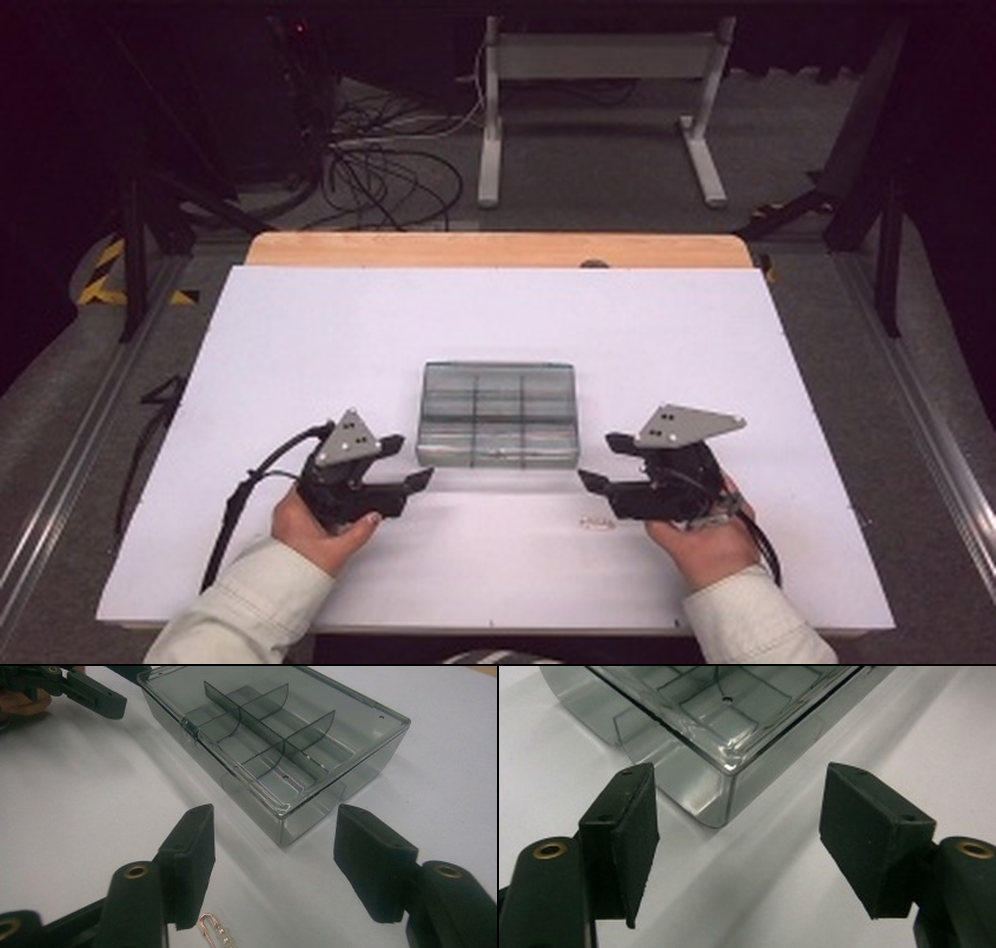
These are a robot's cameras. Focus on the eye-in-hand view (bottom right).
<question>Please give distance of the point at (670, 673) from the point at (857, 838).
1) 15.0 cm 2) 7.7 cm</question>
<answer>1</answer>
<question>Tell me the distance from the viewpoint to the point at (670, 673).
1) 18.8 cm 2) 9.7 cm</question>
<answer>1</answer>
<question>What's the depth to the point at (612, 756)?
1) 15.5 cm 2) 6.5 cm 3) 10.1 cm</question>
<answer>1</answer>
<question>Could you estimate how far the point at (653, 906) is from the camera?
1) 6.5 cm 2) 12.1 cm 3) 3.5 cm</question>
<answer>2</answer>
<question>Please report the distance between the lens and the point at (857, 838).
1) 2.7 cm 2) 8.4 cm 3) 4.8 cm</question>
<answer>2</answer>
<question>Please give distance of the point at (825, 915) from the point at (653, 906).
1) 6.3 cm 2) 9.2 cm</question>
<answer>1</answer>
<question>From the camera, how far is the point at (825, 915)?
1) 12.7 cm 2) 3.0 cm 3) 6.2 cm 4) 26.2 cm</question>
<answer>1</answer>
